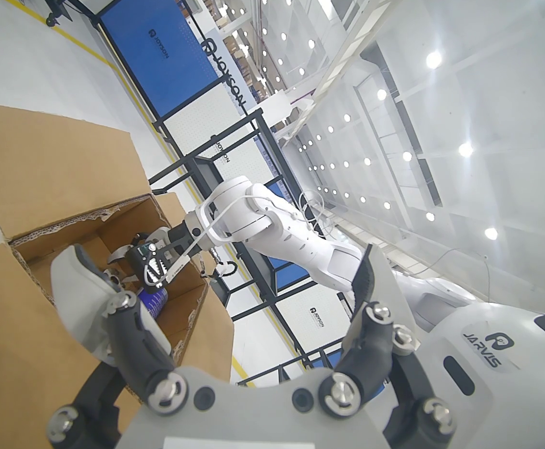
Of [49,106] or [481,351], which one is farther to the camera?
[49,106]

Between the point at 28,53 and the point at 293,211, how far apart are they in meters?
2.197

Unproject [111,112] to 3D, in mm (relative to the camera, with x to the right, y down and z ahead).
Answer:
(-1482, -1040, 2012)

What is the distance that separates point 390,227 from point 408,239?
0.654 m

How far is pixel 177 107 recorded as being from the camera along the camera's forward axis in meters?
2.806

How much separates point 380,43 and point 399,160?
7.838 ft

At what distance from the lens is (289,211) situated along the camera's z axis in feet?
1.365

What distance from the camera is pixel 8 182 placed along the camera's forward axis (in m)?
0.173

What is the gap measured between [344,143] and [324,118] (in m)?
0.857

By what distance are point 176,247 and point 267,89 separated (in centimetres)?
676.4

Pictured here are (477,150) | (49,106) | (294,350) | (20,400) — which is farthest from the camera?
(477,150)

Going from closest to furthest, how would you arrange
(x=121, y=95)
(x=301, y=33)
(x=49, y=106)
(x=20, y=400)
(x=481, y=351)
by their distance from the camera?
1. (x=20, y=400)
2. (x=481, y=351)
3. (x=49, y=106)
4. (x=121, y=95)
5. (x=301, y=33)

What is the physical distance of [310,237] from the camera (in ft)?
1.466

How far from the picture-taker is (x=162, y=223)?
1.508 feet

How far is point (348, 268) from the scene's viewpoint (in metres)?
0.462

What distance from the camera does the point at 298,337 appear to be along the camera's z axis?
3282 mm

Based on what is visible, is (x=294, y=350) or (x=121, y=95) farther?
(x=294, y=350)

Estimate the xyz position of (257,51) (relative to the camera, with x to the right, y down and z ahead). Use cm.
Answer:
(-36.2, -433.0, 580.0)

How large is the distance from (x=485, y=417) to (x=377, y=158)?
21.151 ft

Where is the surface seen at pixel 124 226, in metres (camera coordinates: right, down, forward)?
(-0.308, 0.004, 0.456)

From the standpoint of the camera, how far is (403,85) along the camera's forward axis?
4680mm

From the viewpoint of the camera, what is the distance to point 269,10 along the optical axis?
5185 millimetres
